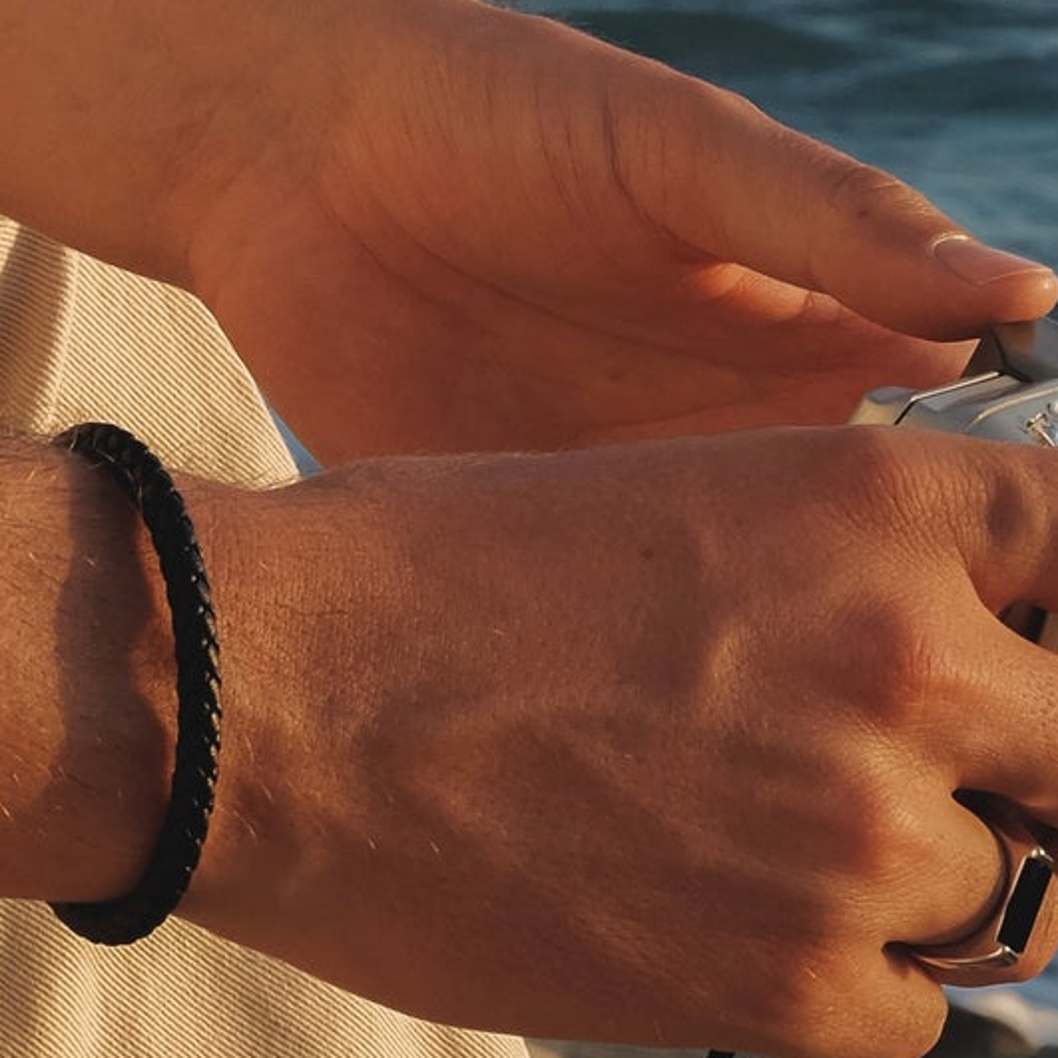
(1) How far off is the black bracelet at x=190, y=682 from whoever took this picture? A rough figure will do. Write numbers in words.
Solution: Sixty-four centimetres
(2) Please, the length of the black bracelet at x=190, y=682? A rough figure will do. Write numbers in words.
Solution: Six centimetres
